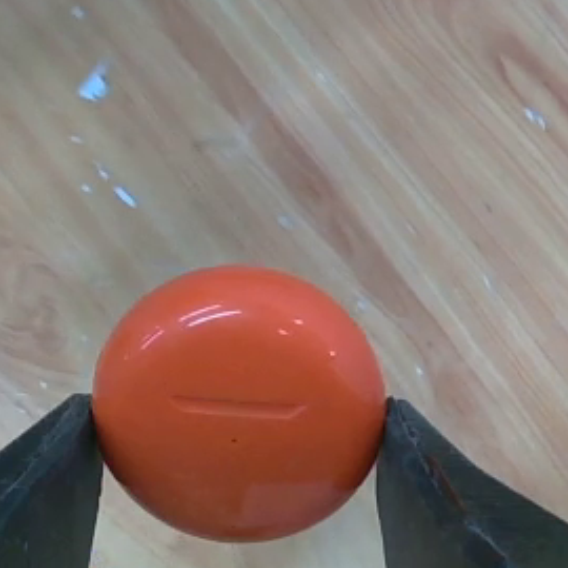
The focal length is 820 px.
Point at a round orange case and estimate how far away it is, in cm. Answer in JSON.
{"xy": [238, 394], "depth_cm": 12.8}
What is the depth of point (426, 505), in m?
0.10
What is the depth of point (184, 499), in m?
0.14
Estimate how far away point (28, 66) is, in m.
0.28
